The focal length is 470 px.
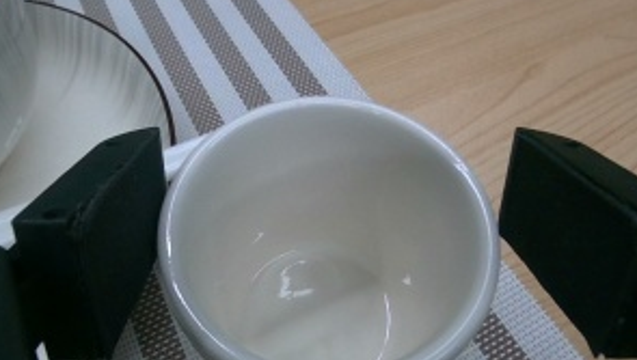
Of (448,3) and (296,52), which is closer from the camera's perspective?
(296,52)

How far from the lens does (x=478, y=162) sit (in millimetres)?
184

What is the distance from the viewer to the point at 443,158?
0.316 ft

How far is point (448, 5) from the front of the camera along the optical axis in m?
0.239

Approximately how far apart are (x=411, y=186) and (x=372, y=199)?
0.012 metres

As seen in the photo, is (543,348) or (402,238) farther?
(543,348)

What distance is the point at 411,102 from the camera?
0.201m

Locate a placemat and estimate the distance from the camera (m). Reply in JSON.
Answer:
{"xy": [268, 46], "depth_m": 0.217}

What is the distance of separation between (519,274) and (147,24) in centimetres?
19.4

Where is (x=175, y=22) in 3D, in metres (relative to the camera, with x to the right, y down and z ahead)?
(-0.069, -0.076, 0.224)

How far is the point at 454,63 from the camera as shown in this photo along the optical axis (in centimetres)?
21.5

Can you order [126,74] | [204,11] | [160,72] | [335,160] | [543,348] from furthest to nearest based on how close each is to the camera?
1. [204,11]
2. [160,72]
3. [126,74]
4. [543,348]
5. [335,160]

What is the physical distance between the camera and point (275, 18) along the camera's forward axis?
0.748ft

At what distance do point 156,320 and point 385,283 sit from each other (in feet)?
0.241

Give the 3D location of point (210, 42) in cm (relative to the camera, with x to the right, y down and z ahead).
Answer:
(-5.1, -6.5, 21.7)

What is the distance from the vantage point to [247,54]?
21.3 centimetres

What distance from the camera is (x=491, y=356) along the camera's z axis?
14.3 cm

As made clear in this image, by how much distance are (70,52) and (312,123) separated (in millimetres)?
128

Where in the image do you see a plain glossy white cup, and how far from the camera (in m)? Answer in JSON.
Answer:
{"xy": [331, 248], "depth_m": 0.128}
